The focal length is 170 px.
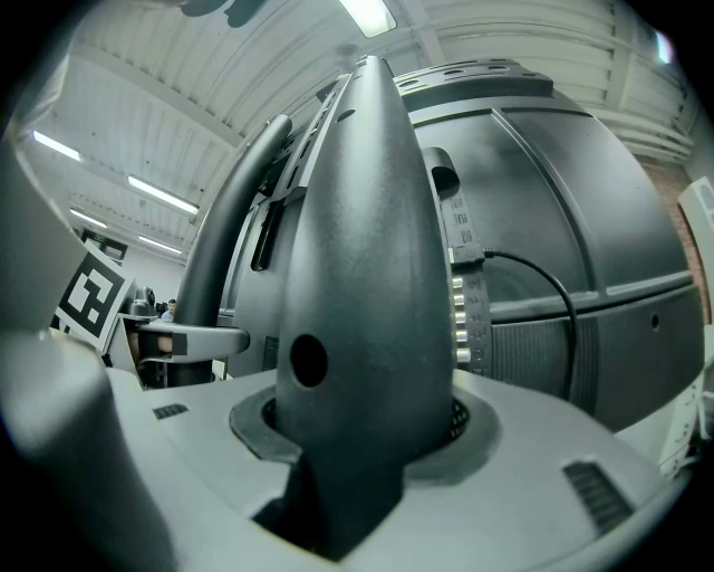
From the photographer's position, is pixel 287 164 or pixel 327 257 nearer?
pixel 327 257

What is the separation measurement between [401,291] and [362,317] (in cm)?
1.7

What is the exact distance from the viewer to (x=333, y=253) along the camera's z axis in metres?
0.067

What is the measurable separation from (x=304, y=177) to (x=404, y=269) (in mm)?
171

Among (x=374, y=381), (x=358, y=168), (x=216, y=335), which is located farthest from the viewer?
(x=216, y=335)

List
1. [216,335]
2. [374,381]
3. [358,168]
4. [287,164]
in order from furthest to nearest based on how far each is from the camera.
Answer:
1. [287,164]
2. [216,335]
3. [358,168]
4. [374,381]

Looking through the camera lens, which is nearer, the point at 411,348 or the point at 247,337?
the point at 411,348

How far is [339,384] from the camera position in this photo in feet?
0.179

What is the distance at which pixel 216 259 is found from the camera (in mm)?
167

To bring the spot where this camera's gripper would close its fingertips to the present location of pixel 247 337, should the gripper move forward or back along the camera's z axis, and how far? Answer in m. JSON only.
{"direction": "forward", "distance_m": 0.053}

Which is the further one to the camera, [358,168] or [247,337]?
[247,337]

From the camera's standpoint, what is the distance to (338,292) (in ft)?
0.205

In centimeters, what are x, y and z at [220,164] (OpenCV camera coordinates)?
(-164.6, -139.3, 140.5)

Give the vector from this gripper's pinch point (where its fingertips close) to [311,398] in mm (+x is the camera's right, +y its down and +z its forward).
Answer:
(-11, -8, -50)

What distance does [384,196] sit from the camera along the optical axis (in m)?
0.070

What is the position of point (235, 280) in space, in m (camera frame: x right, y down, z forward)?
(-0.315, -0.004, 0.373)

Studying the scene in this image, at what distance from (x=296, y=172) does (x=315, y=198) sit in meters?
0.148

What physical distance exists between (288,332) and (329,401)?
3.2 cm

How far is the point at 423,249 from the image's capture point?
0.218 ft

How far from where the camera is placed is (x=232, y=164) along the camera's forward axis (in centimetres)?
146.6

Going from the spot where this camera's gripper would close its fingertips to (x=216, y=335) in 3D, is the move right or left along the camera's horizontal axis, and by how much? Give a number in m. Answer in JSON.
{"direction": "left", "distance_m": 0.128}

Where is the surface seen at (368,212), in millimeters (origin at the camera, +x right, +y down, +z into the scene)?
(4, -30, 69)

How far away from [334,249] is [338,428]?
0.071 m

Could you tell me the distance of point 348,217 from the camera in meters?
0.069

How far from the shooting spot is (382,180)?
0.072 meters

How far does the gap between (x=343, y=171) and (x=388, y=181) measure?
2.4 centimetres

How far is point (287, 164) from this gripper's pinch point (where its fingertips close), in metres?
0.261
